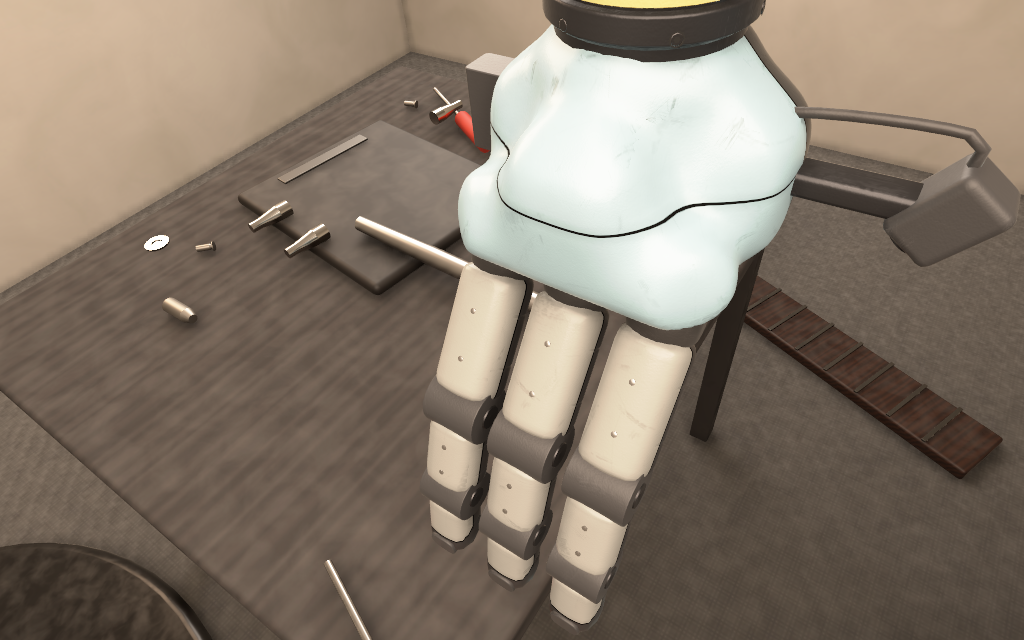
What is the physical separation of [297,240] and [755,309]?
135.3 centimetres

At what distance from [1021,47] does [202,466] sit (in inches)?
96.62

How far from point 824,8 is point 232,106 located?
90.70 inches

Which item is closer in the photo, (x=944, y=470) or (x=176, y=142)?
(x=944, y=470)

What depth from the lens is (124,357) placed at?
0.822 m

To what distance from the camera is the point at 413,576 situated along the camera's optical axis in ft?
1.941

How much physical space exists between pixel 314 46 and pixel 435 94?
1875mm

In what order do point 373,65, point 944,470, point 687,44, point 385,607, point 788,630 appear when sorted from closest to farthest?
1. point 687,44
2. point 385,607
3. point 788,630
4. point 944,470
5. point 373,65

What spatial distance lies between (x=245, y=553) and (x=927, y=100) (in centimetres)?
245.9

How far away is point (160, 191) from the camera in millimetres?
2480

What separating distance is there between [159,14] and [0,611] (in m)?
1.966

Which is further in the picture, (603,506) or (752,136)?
(603,506)

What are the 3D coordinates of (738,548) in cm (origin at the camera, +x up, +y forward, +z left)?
(-49.9, 135.0, -49.4)

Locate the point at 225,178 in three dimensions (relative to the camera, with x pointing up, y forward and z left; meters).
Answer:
(0.256, 1.119, 0.518)

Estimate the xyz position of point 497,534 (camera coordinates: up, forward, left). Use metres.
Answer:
(-0.082, 0.235, 0.006)

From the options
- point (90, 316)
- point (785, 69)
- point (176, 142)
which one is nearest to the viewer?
point (90, 316)

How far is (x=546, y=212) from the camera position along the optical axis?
167 mm

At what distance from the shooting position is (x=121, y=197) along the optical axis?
2.363m

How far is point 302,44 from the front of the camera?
277.2 centimetres

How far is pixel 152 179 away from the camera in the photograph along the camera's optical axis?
2436mm

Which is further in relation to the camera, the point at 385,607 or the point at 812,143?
the point at 812,143

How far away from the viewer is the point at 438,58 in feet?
10.664

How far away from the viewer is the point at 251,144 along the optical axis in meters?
2.743
